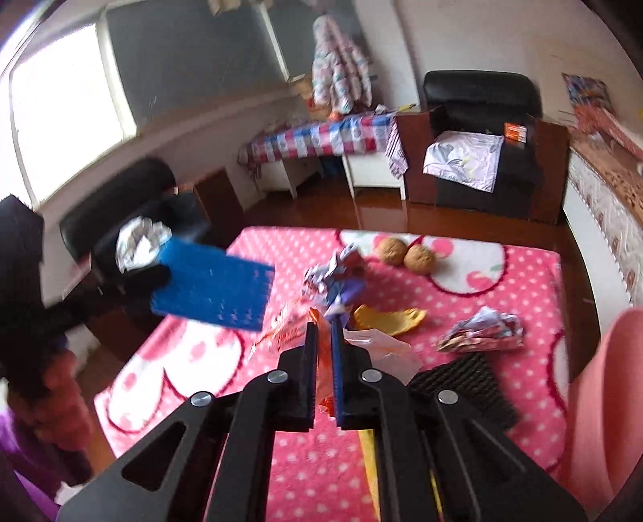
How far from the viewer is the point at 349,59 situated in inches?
47.94

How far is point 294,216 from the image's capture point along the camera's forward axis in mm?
1662

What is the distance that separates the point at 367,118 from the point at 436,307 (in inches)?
50.14

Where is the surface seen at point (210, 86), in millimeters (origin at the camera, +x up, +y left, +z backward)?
(1377, 868, -1400)

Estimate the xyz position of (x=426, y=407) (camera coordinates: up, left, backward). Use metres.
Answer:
(-0.048, -0.034, -0.067)

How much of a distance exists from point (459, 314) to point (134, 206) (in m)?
1.487

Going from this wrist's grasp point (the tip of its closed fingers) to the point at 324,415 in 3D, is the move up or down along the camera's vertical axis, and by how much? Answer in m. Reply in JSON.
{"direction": "down", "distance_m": 0.093}

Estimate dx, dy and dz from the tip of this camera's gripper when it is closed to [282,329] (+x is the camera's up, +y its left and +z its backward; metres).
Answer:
(-0.024, 0.038, -0.094)

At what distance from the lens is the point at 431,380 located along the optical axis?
168 mm

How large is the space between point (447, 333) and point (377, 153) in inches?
52.12

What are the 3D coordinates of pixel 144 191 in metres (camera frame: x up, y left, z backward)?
(0.415, 1.005, -1.087)

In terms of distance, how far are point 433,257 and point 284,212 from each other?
1607 millimetres

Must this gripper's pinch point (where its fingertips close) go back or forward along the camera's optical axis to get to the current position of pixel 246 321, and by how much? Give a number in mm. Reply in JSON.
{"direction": "forward", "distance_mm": 38}

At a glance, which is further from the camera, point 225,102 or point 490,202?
point 225,102

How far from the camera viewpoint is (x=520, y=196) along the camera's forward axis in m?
0.899

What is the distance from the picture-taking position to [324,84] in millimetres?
1279

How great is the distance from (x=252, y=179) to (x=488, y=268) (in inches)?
79.65

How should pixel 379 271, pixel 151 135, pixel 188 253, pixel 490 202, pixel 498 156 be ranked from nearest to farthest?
pixel 188 253, pixel 379 271, pixel 498 156, pixel 490 202, pixel 151 135

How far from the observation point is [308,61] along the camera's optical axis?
1711mm

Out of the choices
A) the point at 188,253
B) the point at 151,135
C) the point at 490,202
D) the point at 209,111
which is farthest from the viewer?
the point at 209,111

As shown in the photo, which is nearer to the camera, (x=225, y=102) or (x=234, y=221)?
(x=234, y=221)

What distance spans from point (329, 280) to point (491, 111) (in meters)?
1.605

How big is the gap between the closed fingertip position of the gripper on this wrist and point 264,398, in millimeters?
64

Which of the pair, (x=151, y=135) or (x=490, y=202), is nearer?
(x=490, y=202)

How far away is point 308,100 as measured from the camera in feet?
4.877

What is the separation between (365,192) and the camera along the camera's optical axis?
5.384 feet

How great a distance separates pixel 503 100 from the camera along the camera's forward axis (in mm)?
964
